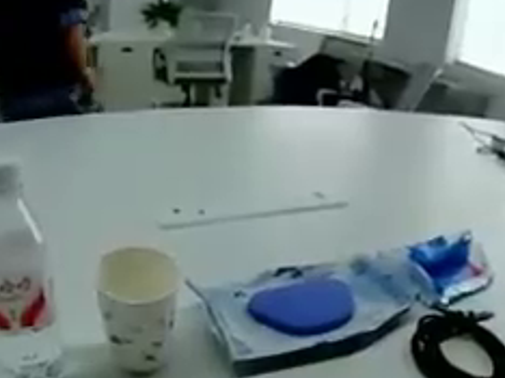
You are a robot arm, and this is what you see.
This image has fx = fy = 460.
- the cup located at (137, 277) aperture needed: 54 mm
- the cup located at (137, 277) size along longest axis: 100 mm
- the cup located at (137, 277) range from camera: 360 mm
